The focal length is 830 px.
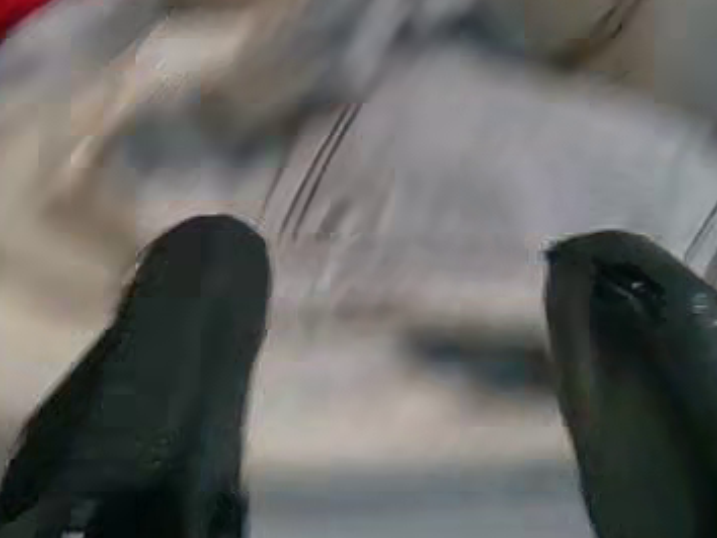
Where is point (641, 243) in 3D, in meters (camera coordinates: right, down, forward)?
(0.031, -0.003, 0.090)

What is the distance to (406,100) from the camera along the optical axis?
0.29 m

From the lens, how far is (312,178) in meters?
0.28

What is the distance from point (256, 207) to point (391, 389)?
0.09 meters

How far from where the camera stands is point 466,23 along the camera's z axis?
1.029 feet

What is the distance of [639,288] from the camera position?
80 mm

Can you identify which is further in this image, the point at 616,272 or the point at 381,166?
the point at 381,166

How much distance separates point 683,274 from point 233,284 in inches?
1.79

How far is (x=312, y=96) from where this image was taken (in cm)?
28.0

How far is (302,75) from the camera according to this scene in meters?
0.27

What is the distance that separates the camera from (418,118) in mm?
285

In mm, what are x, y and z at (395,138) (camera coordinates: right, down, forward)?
(13, -45, 282)

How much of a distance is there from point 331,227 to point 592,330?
184 millimetres

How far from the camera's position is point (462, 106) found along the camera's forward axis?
285 mm

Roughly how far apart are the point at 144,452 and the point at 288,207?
0.722ft

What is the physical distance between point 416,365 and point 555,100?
11.1 cm

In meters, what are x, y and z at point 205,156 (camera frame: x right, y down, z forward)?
(-0.054, -0.040, 0.285)

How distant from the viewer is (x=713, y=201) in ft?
0.84

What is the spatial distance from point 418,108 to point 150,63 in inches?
3.72
